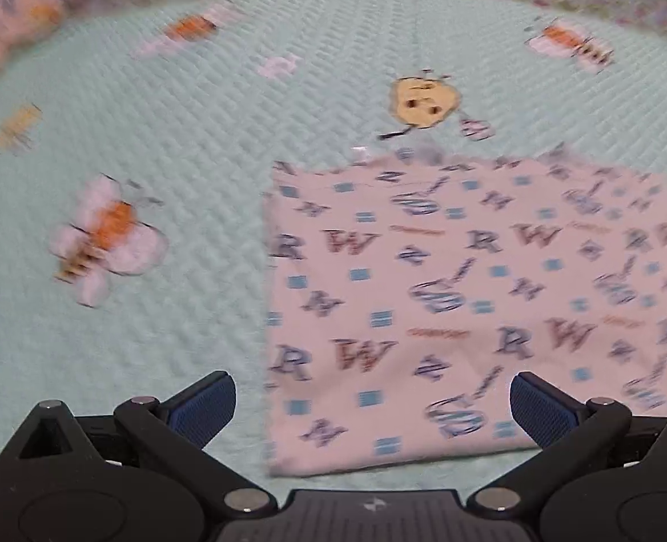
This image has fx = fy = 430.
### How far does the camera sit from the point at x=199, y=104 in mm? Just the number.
444

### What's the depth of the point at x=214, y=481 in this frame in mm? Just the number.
69

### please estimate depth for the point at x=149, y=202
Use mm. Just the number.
366

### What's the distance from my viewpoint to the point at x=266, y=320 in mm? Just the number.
295

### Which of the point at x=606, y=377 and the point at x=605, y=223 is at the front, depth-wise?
point at x=606, y=377

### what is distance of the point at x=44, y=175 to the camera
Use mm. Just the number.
412

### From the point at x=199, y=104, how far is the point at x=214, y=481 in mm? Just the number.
457

